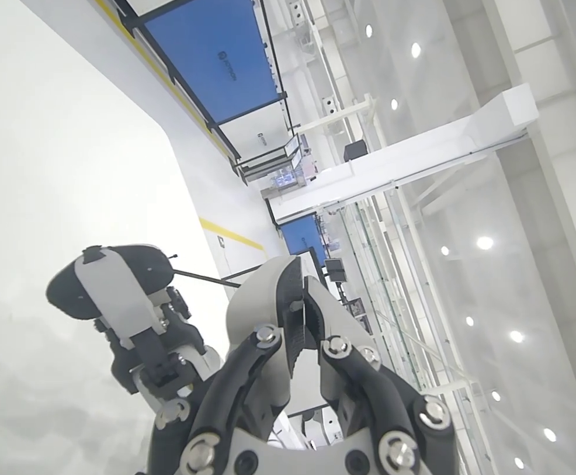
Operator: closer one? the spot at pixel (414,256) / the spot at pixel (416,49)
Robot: The spot at pixel (416,49).
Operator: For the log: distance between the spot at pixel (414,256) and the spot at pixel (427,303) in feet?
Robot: Approximately 2.6 ft.
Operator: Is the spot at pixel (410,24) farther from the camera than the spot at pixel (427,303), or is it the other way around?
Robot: The spot at pixel (427,303).
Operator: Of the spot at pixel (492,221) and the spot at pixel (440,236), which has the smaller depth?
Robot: The spot at pixel (492,221).
